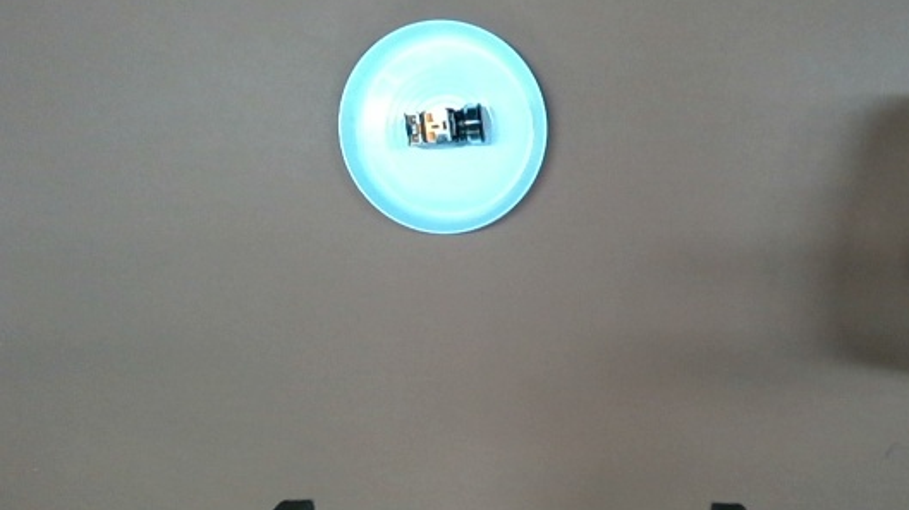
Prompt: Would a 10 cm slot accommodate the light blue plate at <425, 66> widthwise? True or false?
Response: false

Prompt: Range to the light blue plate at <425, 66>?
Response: 0.592 m

